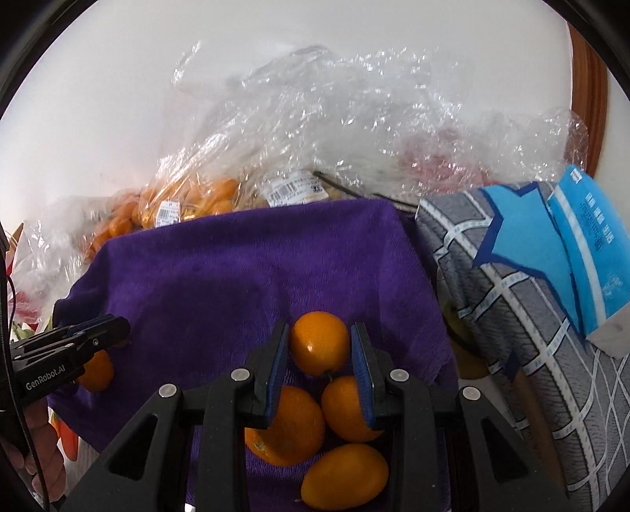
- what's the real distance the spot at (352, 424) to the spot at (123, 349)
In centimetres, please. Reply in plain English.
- ~20cm
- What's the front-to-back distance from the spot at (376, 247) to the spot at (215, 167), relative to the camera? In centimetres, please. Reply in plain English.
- 9cm.
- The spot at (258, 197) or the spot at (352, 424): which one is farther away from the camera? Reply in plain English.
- The spot at (258, 197), by depth.
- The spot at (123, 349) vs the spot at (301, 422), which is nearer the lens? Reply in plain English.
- It's the spot at (301, 422).
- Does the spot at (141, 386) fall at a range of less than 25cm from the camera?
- Yes
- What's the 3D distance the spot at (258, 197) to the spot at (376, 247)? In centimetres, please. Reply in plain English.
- About 12cm, straight-line.
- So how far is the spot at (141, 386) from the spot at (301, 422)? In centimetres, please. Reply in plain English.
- Around 13cm.
